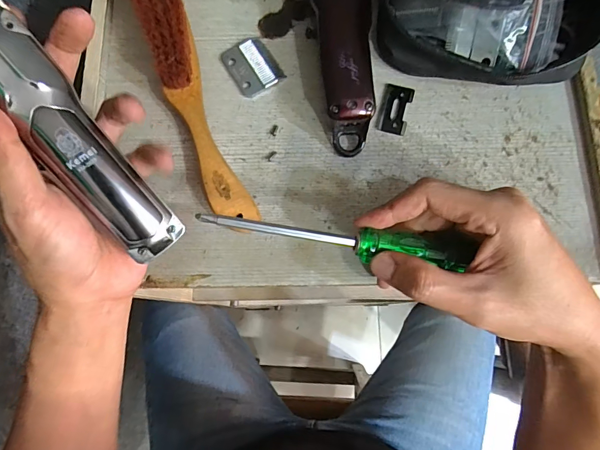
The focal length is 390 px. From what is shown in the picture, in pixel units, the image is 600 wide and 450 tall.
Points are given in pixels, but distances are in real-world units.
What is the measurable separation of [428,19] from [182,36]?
18.4 cm

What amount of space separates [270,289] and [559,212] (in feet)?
1.21

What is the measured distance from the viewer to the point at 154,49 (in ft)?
0.93

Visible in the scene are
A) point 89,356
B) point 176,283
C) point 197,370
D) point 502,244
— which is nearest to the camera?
point 502,244

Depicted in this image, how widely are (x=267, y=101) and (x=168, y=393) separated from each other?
463 mm

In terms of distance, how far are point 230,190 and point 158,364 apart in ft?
1.41

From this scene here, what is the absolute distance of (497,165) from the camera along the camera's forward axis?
0.980ft

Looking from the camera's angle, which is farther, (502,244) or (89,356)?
(89,356)

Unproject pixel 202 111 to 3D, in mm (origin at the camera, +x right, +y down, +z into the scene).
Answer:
(-75, -88, 304)

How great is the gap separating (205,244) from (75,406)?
0.14 metres

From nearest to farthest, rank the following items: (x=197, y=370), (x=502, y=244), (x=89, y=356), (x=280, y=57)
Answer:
(x=502, y=244)
(x=89, y=356)
(x=280, y=57)
(x=197, y=370)

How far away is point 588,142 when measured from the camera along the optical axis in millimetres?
296

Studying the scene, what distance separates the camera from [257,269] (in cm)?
28.7

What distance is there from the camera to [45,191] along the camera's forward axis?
20.5 centimetres

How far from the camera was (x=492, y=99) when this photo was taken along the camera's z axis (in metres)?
0.31

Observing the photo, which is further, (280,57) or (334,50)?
(280,57)

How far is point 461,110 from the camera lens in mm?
310

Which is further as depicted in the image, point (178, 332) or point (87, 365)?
point (178, 332)

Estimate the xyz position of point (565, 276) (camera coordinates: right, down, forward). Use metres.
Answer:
(0.144, 0.028, 0.213)

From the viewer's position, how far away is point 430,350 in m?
0.62

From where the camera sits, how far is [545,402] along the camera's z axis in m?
0.27

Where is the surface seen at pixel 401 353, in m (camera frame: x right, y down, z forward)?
(0.166, 0.211, 0.641)

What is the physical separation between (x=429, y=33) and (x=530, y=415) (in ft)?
0.97
